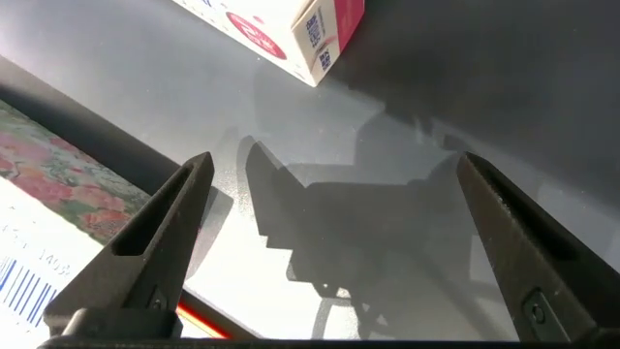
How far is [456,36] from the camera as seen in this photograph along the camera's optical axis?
5.67 inches

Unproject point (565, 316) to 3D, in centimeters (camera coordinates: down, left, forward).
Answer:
(3.1, -5.5, 6.8)

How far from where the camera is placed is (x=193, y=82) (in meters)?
0.159

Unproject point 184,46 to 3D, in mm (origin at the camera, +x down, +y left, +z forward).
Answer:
(-65, 64, 160)

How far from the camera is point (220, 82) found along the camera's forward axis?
158 millimetres

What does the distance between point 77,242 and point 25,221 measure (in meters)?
0.021

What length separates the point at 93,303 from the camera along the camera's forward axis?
0.206ft

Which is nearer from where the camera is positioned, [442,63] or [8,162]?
[8,162]

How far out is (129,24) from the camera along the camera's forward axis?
16.4 cm

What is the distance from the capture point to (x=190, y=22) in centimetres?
15.9

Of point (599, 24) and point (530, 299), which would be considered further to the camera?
point (599, 24)

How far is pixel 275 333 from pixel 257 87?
121 mm

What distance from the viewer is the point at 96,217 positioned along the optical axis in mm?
113

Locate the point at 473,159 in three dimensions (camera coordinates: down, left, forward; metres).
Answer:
(-0.005, -0.058, 0.113)

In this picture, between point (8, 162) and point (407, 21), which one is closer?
point (8, 162)

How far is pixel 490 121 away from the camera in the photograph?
0.143 m

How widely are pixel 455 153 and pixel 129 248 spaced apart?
5.26 inches

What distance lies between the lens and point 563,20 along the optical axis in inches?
5.45

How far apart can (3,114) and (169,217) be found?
13.8 cm

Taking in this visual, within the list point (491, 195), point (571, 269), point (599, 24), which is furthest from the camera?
point (599, 24)

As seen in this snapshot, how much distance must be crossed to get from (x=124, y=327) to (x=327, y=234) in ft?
0.339

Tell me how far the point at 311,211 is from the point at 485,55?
10.7 cm

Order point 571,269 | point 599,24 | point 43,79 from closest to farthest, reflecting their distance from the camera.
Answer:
1. point 571,269
2. point 599,24
3. point 43,79
